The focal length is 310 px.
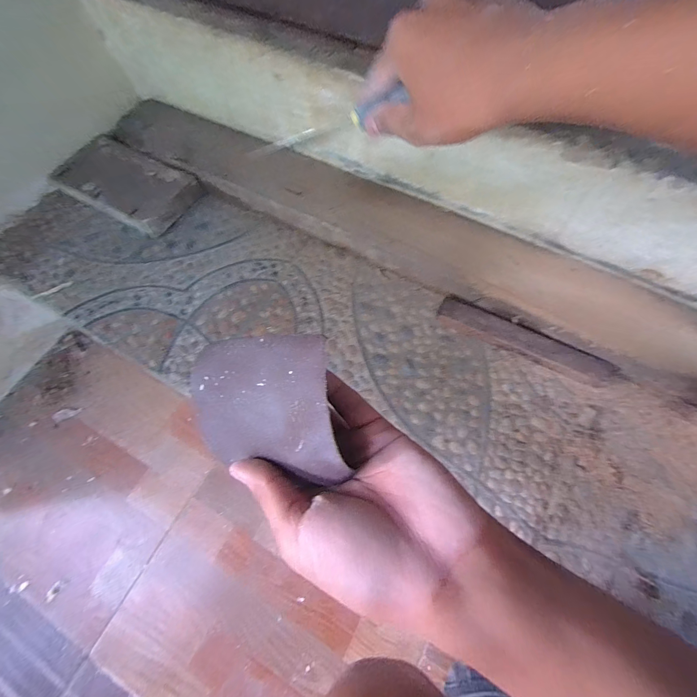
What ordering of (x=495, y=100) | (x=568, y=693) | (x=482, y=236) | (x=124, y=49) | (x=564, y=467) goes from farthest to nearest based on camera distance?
(x=124, y=49), (x=482, y=236), (x=564, y=467), (x=495, y=100), (x=568, y=693)

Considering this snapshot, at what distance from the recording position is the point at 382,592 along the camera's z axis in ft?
0.40

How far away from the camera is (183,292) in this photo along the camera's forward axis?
429 mm

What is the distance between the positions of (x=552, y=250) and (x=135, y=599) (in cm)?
73.9

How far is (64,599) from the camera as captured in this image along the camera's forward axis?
1.473 ft

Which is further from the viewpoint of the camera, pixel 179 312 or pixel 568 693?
pixel 179 312

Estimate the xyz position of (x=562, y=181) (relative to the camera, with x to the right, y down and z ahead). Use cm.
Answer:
(21.6, -16.9, 31.6)

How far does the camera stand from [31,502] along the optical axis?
0.50 metres

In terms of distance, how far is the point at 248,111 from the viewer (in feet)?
1.48

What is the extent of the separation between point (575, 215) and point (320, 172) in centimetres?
32.5

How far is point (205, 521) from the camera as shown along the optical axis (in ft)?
1.59

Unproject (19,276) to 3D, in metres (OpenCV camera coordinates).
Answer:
(-0.469, -0.102, 0.446)

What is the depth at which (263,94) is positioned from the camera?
1.343ft

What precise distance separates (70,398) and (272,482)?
61.1 cm

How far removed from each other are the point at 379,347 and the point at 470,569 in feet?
0.93

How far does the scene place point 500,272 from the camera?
38.0cm

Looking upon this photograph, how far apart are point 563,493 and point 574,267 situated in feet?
0.86

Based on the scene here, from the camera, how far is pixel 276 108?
1.375 feet

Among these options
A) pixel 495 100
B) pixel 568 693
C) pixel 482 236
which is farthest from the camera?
pixel 482 236

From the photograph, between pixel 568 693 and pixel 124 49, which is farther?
pixel 124 49

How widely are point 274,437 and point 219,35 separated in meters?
0.47

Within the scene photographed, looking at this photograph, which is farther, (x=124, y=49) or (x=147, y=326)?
(x=124, y=49)

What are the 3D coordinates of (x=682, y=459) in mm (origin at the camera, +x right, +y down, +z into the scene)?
(363, 121, 339)
